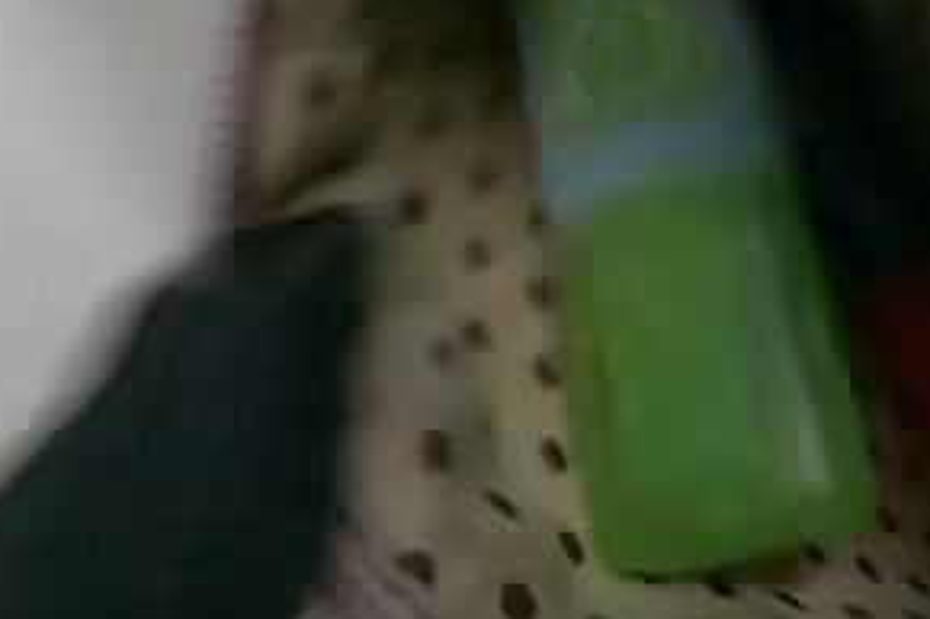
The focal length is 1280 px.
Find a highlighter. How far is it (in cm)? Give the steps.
Pixel: (662, 274)
Endpoints: (539, 137), (768, 87)
Size in the image = √((768 − 539)² + (137 − 87)²) = 234 px
Real size ≈ 2.1 cm
Distance from the camera = focal length × real size / size in the image = 1280 × 2.1 / 234 = 11.5 cm
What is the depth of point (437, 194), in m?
0.12
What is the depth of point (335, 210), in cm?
10.6
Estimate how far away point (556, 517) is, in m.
0.11
